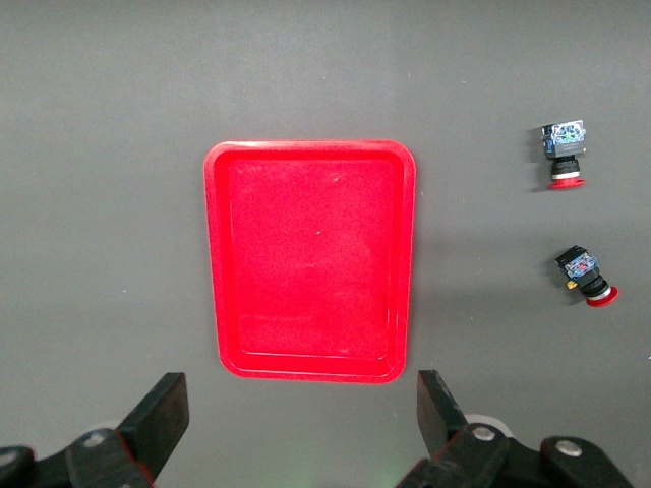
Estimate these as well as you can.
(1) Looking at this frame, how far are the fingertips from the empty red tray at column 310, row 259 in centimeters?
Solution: The distance separating the empty red tray at column 310, row 259 from the fingertips is 38.1 centimetres.
